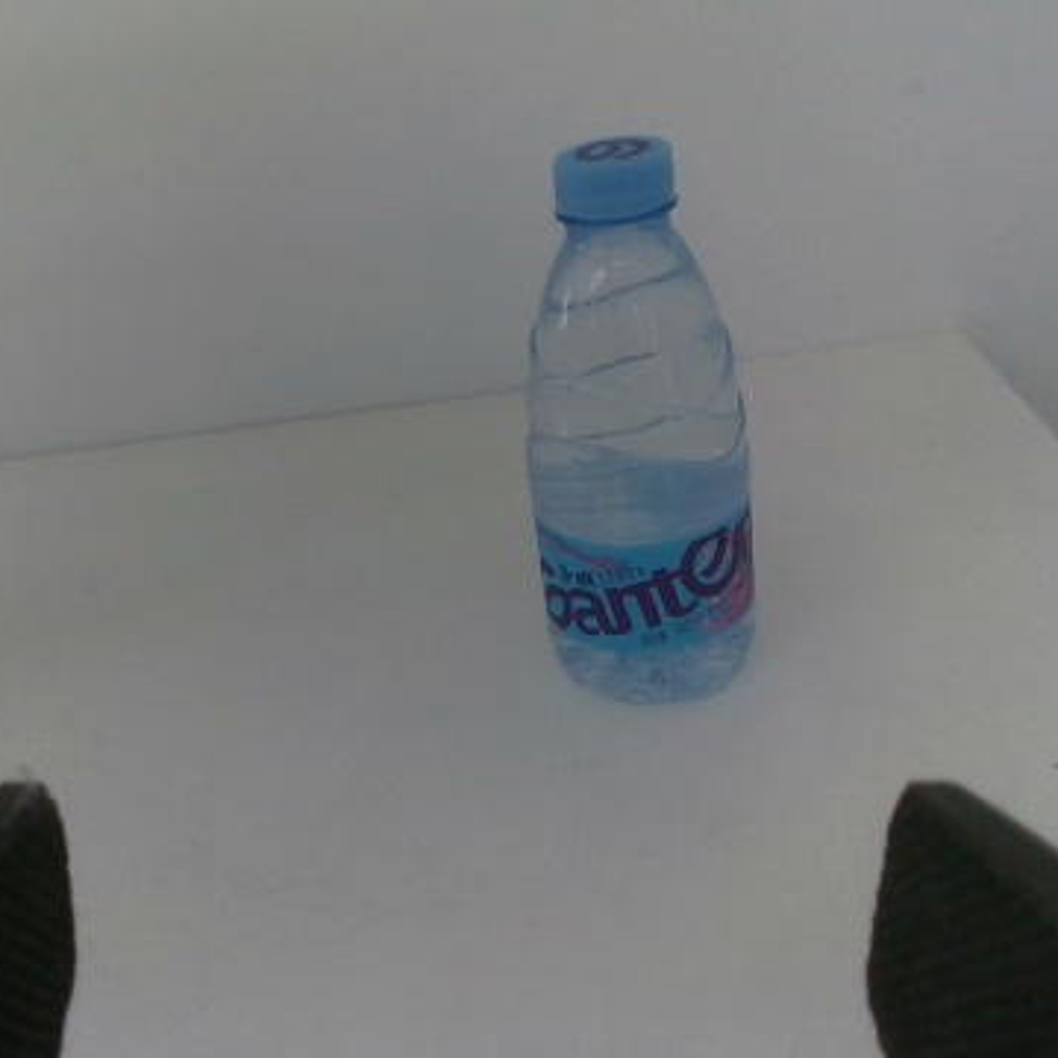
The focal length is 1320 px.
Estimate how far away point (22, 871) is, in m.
0.104
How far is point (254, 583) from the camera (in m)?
0.515
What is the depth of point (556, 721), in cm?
41.1
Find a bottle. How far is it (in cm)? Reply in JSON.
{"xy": [633, 395], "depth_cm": 36.4}
